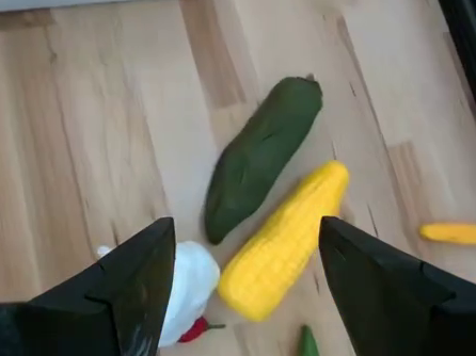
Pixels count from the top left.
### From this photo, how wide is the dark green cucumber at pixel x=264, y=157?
0.04m

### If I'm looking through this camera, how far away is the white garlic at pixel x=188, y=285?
0.18m

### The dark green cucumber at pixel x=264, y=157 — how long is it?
0.12m

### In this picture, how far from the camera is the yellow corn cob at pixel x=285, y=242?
0.21m

